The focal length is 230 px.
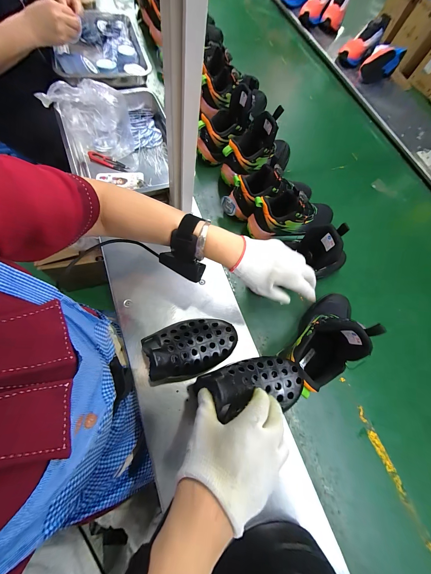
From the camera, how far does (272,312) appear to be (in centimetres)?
52.7

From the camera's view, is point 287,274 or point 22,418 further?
point 287,274

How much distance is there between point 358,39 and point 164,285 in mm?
1269

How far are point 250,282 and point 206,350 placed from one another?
0.404ft

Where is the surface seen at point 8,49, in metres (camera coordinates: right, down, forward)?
(-0.517, -0.594, 0.565)

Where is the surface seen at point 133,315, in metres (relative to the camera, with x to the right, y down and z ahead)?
(-0.161, 0.055, 0.442)

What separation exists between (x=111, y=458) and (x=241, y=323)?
313 millimetres

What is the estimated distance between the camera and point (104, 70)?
644 millimetres

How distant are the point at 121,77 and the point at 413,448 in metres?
1.17

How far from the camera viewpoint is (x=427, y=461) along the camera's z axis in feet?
1.53

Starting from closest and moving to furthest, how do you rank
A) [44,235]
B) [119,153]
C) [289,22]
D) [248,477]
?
[248,477] < [44,235] < [119,153] < [289,22]

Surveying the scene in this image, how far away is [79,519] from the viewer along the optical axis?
13.73 inches

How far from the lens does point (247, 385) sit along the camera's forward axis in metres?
0.29

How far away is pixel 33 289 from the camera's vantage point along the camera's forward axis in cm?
21.4

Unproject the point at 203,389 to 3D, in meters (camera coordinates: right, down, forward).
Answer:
(-0.015, 0.128, 0.281)

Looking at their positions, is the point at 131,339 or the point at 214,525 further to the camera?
the point at 131,339

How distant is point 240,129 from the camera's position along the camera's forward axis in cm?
59.3

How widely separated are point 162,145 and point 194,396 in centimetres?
61.6

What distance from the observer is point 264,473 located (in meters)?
0.22

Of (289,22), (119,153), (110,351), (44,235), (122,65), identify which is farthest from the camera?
(289,22)

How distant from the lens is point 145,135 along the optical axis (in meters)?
0.61

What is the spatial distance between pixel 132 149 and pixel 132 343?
497 mm

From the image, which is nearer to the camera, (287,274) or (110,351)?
(287,274)
